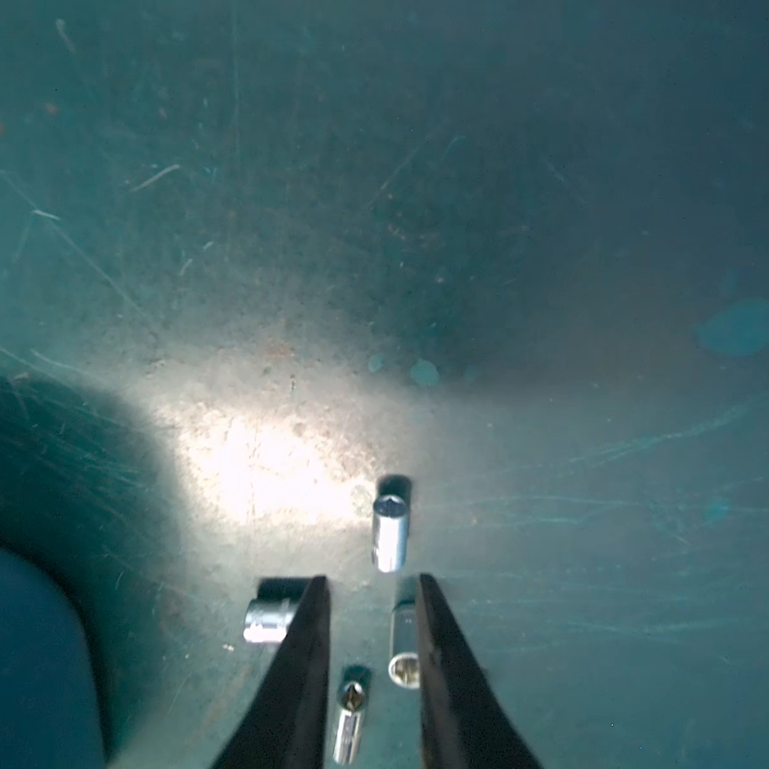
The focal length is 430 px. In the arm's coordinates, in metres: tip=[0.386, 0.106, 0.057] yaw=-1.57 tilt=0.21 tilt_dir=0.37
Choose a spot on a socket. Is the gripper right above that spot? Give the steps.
Socket: pixel (404, 636)
Where the gripper would land: (386, 516)
Error right in the image ≈ 0.007 m
Error up in the image ≈ -0.041 m
Image right, in the arm's axes = (cos(yaw), sin(yaw)) = (cos(-1.57), sin(-1.57)) = (0.001, -1.000)
Image up, in the arm's axes = (-sin(yaw), cos(yaw)) = (1.000, 0.001)
Move = error right * image right + error up * image up = 0.007 * (0.001, -1.000) + (-0.041) * (1.000, 0.001) = (-0.041, -0.007) m
New position = tip + move = (0.386, 0.106) + (-0.041, -0.007) = (0.345, 0.099) m
Length of the move = sqrt((-0.041)^2 + (-0.007)^2) = 0.042 m
Lined up (within 0.02 m)? 0.042 >= 0.02, so no
